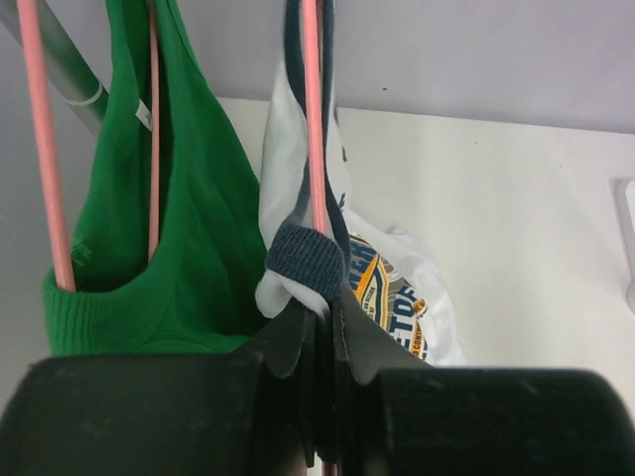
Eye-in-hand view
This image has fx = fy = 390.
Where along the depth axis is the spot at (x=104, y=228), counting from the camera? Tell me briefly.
Around 0.144 m.
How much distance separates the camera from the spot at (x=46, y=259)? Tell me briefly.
It's 0.377 m away.
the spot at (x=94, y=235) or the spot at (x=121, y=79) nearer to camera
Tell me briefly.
Looks like the spot at (x=94, y=235).
